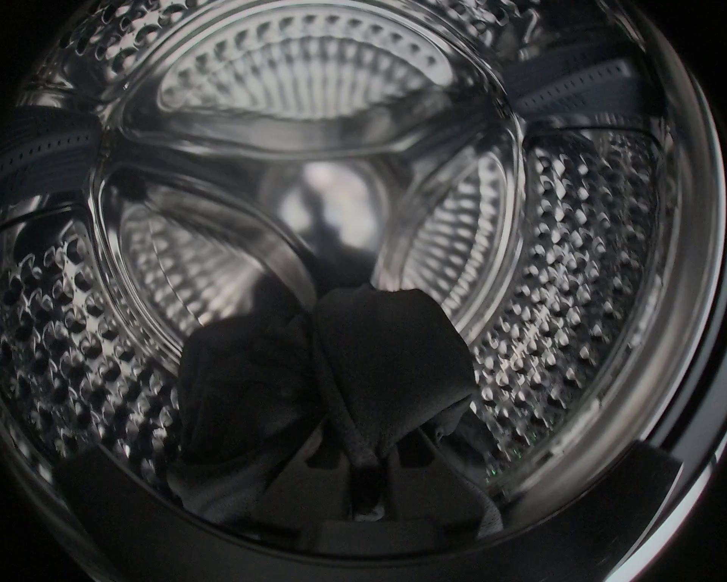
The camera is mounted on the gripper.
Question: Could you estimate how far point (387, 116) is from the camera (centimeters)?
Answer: 12.7 centimeters.

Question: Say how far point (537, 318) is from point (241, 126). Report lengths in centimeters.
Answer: 35.8 centimeters.

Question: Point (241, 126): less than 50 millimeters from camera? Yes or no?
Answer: No.

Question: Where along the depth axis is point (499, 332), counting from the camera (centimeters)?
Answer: 24.0 centimeters.

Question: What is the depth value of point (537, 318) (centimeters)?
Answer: 19.7 centimeters.

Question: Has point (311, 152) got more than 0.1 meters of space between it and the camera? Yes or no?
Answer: Yes.

